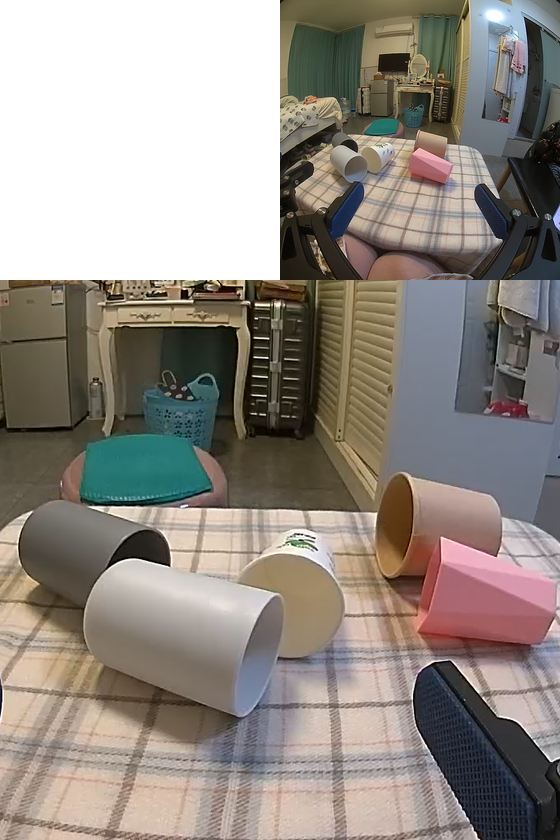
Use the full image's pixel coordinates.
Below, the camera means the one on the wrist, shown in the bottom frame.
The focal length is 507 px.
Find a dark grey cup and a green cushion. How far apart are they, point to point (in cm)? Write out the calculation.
Dark grey cup: pixel (81, 550), depth ~ 33.2 cm
Green cushion: pixel (141, 470), depth ~ 76.5 cm
Gap across the image ~ 9.8 cm
Depth gap = 76.5 - 33.2 = 43.3 cm
Distance = sqrt(gap across the image**2 + depth gap**2) = sqrt(9.8**2 + 43.3**2) = 44.4 cm
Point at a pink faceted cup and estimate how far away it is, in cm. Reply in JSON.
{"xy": [484, 603], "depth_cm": 30.1}
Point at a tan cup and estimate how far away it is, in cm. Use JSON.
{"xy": [437, 524], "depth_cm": 35.7}
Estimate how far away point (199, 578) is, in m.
0.281
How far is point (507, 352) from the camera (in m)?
1.304
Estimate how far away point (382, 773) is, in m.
0.230
